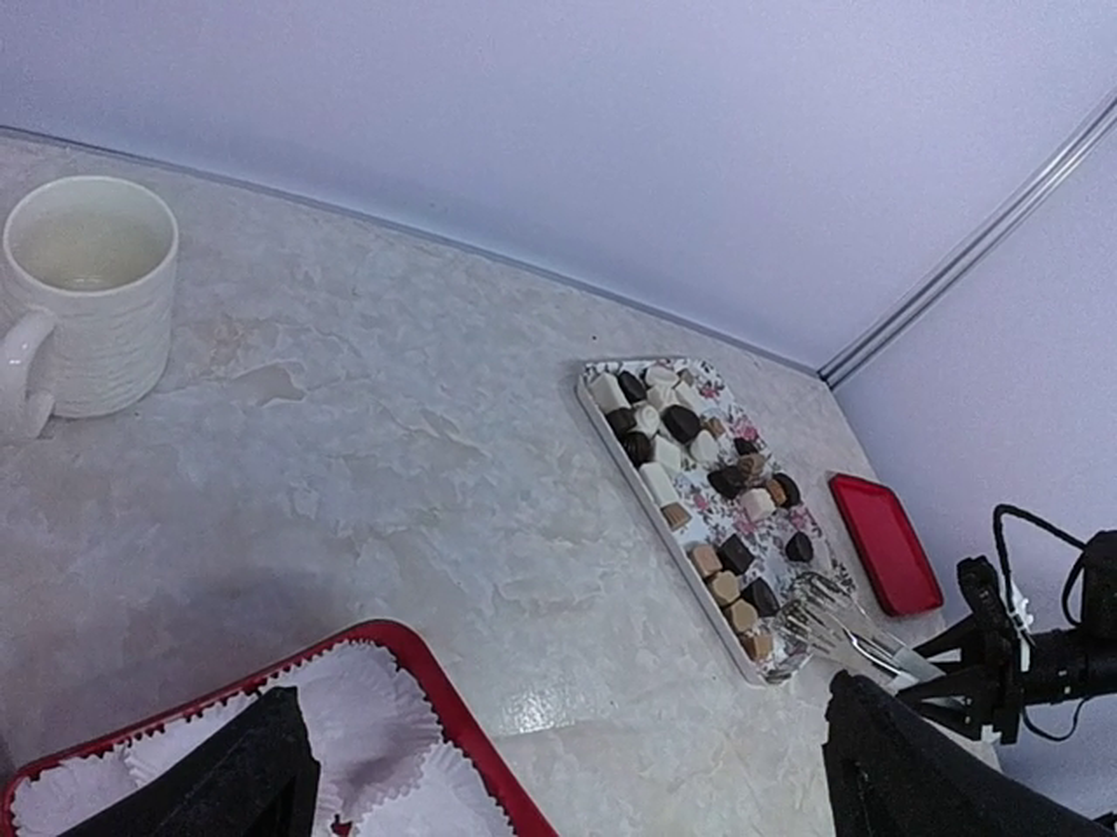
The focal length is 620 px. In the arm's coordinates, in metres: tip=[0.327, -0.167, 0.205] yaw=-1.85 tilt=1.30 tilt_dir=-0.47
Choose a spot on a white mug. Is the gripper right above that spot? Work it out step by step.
White mug: at (91, 243)
Where the gripper would land: (321, 813)
Offset right in the image ~ -0.204 m
Offset up in the image ~ 0.220 m
Image right, in the arm's axes = (cos(yaw), sin(yaw)) = (cos(-1.85), sin(-1.85)) = (-0.276, -0.961)
Image up, in the arm's axes = (-sin(yaw), cos(yaw)) = (0.961, -0.276)
Move = offset right * image right + offset up * image up = -0.204 * (-0.276, -0.961) + 0.220 * (0.961, -0.276) = (0.268, 0.135) m
Goal = tip + move = (0.327, -0.167) + (0.268, 0.135) = (0.595, -0.032) m
Distance to move = sqrt(0.268**2 + 0.135**2) = 0.300 m
Lined up (within 0.02 m)? 0.300 >= 0.02, so no
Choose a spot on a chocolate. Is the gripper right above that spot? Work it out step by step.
Chocolate: at (681, 422)
Where the gripper would land: (321, 813)
Offset right in the image ~ 0.238 m
Offset up in the image ~ 0.336 m
Image right, in the arm's axes = (cos(yaw), sin(yaw)) = (cos(-1.85), sin(-1.85)) = (-0.276, -0.961)
Image up, in the arm's axes = (-sin(yaw), cos(yaw)) = (0.961, -0.276)
Move = offset right * image right + offset up * image up = 0.238 * (-0.276, -0.961) + 0.336 * (0.961, -0.276) = (0.257, -0.321) m
Goal = tip + move = (0.327, -0.167) + (0.257, -0.321) = (0.584, -0.488) m
Distance to move = sqrt(0.257**2 + (-0.321)**2) = 0.411 m
Lined up (within 0.02 m)? 0.411 >= 0.02, so no
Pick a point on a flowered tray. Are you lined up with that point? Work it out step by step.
Flowered tray: at (719, 518)
Where the gripper would land: (321, 813)
Offset right in the image ~ 0.283 m
Offset up in the image ~ 0.262 m
Image right, in the arm's axes = (cos(yaw), sin(yaw)) = (cos(-1.85), sin(-1.85)) = (-0.276, -0.961)
Image up, in the arm's axes = (-sin(yaw), cos(yaw)) = (0.961, -0.276)
Move = offset right * image right + offset up * image up = 0.283 * (-0.276, -0.961) + 0.262 * (0.961, -0.276) = (0.174, -0.344) m
Goal = tip + move = (0.327, -0.167) + (0.174, -0.344) = (0.501, -0.511) m
Distance to move = sqrt(0.174**2 + (-0.344)**2) = 0.386 m
Lined up (within 0.02 m)? 0.386 >= 0.02, so no
